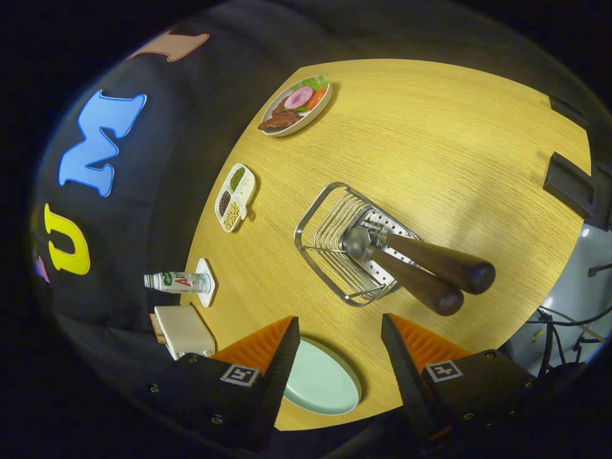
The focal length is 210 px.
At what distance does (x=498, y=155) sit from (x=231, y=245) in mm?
503

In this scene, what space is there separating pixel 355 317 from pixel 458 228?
169 mm

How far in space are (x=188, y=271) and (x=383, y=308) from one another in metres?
0.68

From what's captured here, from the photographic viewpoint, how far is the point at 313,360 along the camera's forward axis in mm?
248

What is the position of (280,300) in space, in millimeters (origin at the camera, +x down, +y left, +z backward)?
(131, 45, -320)

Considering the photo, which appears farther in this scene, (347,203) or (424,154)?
(347,203)

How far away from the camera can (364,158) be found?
0.26m

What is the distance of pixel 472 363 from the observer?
0.159 feet

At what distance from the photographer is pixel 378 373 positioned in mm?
189

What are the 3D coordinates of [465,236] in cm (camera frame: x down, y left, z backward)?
(0.7, -15.7, -16.3)

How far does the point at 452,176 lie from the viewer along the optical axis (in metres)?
0.18

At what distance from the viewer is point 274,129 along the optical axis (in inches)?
15.99

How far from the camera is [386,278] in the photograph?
204 millimetres

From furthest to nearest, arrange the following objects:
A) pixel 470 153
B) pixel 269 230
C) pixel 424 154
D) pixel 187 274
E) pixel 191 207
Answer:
pixel 191 207, pixel 187 274, pixel 269 230, pixel 424 154, pixel 470 153

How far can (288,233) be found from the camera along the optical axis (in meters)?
0.33

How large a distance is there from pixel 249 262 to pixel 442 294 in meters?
0.37

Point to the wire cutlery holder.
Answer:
(344,245)

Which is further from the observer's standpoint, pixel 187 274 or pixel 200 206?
pixel 200 206
